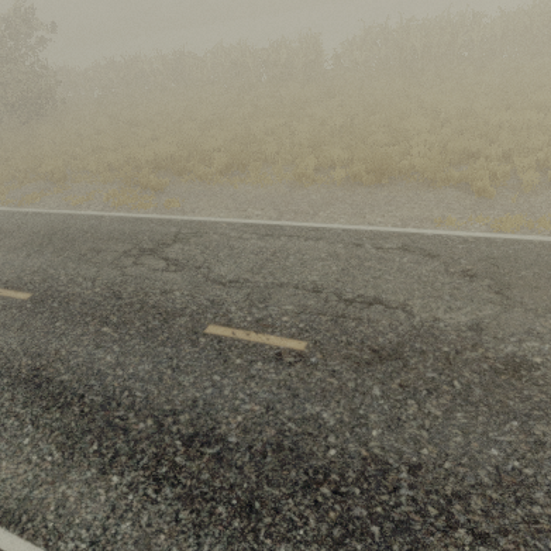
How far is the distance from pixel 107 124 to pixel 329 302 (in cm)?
1623

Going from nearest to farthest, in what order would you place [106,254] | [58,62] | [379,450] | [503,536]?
[503,536]
[379,450]
[106,254]
[58,62]

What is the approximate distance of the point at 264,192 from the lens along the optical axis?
38.3 feet

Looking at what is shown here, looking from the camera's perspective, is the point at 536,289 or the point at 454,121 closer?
the point at 536,289

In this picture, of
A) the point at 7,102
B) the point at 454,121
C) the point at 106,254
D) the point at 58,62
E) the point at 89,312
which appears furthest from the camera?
the point at 58,62

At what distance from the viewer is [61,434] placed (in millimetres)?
5644

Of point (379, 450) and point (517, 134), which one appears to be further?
point (517, 134)

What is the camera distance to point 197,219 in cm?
1059

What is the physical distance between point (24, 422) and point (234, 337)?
3155mm

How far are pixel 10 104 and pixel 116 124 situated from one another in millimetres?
5847

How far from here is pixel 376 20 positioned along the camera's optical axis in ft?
112

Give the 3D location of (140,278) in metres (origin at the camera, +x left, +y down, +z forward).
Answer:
(2.62, 0.08, 8.54)

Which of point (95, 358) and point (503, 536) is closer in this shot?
point (503, 536)

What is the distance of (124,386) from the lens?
6.17 metres

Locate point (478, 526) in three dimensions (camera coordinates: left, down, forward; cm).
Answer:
(-185, 231, 409)

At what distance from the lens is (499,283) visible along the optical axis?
6.96 m

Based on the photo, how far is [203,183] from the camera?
1282 cm

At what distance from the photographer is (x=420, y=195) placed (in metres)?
10.3

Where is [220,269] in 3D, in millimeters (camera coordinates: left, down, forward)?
(1048, -79, 8397)
